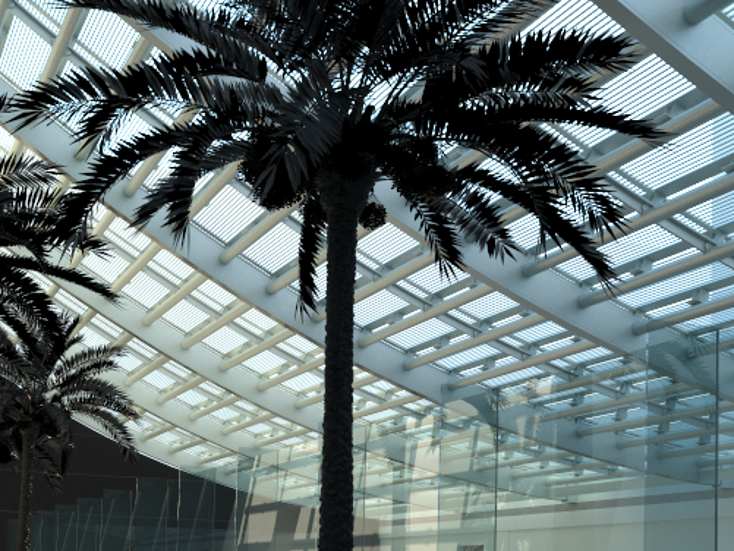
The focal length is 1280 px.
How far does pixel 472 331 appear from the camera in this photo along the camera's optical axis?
20.8m

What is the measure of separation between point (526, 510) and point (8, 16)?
1356 cm

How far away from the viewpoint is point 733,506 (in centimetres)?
733

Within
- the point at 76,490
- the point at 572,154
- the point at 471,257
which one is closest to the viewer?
the point at 572,154

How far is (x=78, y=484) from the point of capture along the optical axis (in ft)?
128

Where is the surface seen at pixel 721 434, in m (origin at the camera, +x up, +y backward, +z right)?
(-0.94, -7.54, 2.13)

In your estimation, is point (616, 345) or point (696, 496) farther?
point (616, 345)

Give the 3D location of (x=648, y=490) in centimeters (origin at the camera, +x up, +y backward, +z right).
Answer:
(-124, -731, 164)

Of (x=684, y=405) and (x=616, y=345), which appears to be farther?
(x=616, y=345)

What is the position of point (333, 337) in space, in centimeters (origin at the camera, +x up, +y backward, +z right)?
(-51, -1045, -27)

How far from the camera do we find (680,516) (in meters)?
7.36

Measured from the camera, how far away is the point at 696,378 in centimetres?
760

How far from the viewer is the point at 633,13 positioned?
1155 cm

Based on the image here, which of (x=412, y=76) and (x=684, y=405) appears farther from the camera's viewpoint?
(x=412, y=76)

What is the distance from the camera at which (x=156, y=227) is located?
22.2 m

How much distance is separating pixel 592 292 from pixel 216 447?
21797 mm

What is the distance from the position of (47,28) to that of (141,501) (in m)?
7.17

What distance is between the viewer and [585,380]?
906cm

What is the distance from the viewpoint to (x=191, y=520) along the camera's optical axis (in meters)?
17.7

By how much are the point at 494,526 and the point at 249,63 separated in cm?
410

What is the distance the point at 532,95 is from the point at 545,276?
6420 millimetres

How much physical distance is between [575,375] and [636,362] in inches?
30.9

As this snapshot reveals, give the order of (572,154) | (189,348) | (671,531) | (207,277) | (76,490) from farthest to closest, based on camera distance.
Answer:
1. (76,490)
2. (189,348)
3. (207,277)
4. (572,154)
5. (671,531)
